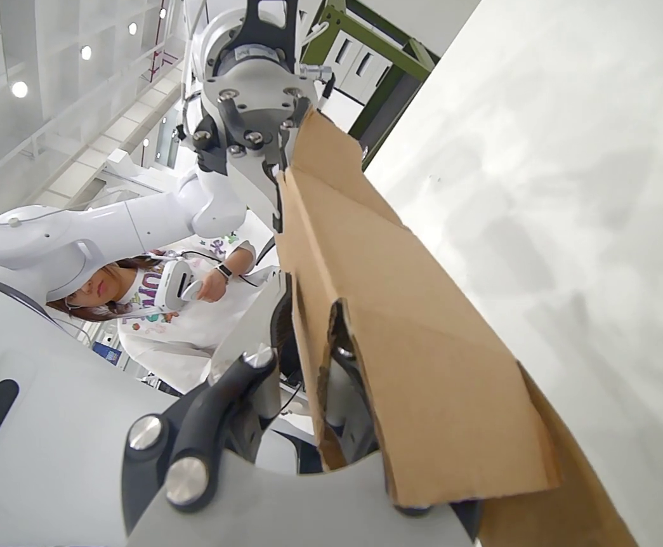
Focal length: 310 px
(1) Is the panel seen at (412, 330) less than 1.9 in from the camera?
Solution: no
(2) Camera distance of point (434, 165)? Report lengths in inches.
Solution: 15.9 in
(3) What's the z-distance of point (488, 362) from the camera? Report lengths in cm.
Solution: 9.7 cm
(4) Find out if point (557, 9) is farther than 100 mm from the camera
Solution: yes
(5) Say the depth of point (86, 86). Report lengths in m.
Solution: 4.305 m
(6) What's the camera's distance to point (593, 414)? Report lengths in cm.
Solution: 18.8 cm
